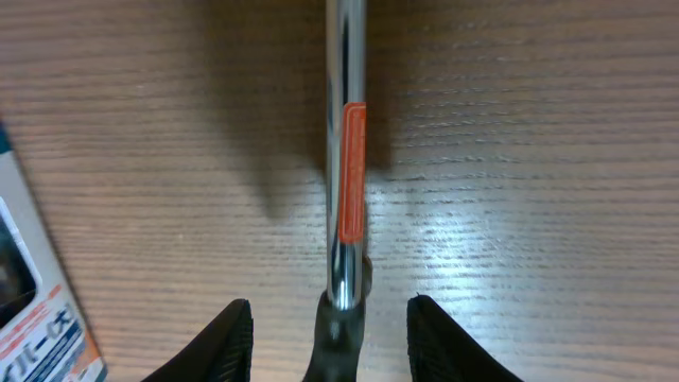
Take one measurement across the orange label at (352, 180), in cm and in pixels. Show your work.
Real size ≈ 3.5 cm
Opposite edges: (350, 242), (355, 103)
Apparent size = √((355 - 350)² + (242 - 103)²) = 139 px
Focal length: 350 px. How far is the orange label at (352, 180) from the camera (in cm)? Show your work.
Distance = focal length × real size / apparent size = 350 × 3.5 / 139 = 8.8 cm
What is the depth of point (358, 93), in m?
0.079
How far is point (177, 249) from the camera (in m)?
0.136
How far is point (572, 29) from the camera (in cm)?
9.3
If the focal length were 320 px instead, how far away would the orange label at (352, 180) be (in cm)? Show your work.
Distance = focal length × real size / apparent size = 320 × 3.5 / 139 = 8.1 cm
